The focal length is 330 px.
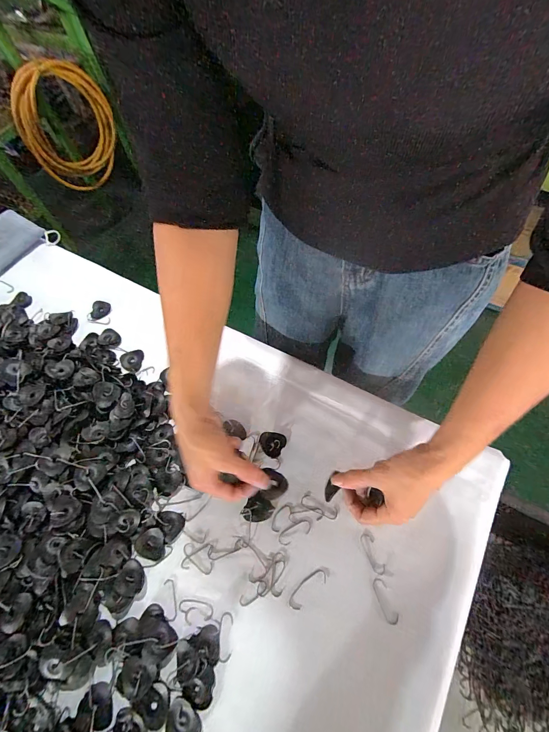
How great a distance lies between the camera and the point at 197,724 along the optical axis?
1.062ft

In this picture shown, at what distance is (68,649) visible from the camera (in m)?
0.340

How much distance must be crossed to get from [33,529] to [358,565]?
383 mm

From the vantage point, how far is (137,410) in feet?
1.517

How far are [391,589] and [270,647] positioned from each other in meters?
0.143

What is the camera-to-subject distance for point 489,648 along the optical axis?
46.2 cm

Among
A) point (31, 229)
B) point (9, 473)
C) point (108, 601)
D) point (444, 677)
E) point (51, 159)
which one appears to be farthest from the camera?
point (51, 159)

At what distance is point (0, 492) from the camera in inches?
16.45

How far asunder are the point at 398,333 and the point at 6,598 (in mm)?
536

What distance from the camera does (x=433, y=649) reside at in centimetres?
33.7

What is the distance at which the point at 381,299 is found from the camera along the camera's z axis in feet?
1.213

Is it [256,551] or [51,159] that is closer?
[256,551]

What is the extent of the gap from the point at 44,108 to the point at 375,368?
1544mm

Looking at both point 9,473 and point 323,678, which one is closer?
point 323,678

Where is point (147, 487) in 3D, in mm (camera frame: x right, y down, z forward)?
(-161, 155, 425)

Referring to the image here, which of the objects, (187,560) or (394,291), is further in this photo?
(187,560)

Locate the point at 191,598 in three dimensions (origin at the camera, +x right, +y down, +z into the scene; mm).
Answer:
(-93, 262, 376)

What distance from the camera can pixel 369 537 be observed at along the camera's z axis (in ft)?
1.268

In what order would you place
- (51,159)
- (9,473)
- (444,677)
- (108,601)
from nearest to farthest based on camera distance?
(444,677)
(108,601)
(9,473)
(51,159)

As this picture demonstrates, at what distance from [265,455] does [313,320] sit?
7.75 inches

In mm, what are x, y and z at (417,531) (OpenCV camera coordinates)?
(163, 188, 380)

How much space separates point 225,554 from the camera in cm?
39.2

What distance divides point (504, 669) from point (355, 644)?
0.900 feet
